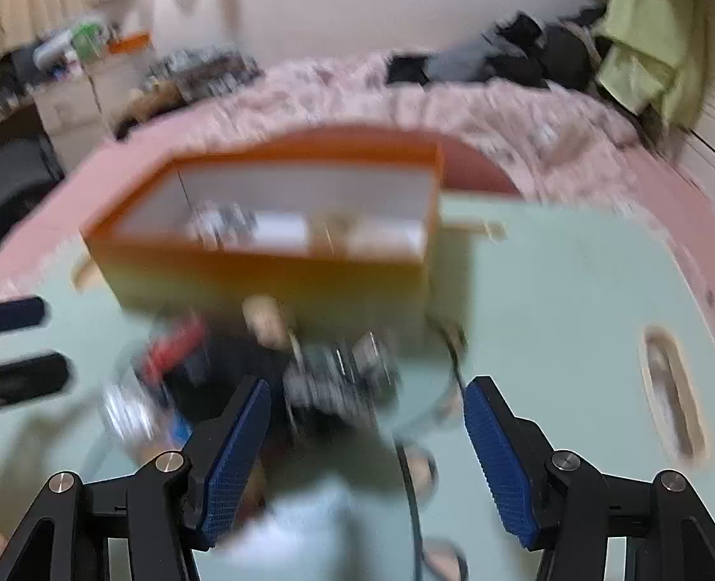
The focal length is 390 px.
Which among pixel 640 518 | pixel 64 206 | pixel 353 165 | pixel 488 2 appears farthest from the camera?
pixel 488 2

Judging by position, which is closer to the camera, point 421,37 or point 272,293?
point 272,293

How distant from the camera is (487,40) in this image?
0.99 metres

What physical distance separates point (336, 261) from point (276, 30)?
1.48 metres

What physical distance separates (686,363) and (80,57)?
1.71 meters

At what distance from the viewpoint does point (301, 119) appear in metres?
0.75

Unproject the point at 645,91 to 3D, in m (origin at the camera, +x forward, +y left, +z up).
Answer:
(0.692, -0.719, 0.496)

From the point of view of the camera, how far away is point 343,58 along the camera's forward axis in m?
1.17

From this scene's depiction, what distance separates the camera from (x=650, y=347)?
0.20 meters

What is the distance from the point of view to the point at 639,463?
5.70 inches

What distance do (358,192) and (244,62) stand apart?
1318 millimetres

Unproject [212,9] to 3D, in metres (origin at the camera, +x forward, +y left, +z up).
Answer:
(1.178, 0.576, 1.100)

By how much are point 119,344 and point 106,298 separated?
0.206 feet

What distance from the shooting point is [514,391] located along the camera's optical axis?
18.9cm

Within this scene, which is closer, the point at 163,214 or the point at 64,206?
the point at 163,214

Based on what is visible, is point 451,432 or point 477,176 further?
point 477,176

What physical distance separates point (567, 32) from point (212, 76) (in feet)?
3.97

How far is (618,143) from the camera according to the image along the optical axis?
78.1cm

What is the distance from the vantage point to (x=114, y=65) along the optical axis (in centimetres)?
110.1

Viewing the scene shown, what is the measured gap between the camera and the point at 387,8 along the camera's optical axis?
1.15m

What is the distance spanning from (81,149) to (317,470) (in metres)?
1.64

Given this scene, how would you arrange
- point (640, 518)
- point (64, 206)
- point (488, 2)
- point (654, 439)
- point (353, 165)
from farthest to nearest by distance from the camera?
point (488, 2)
point (64, 206)
point (353, 165)
point (654, 439)
point (640, 518)

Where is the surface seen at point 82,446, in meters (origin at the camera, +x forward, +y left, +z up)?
(0.177, 0.162, -0.092)
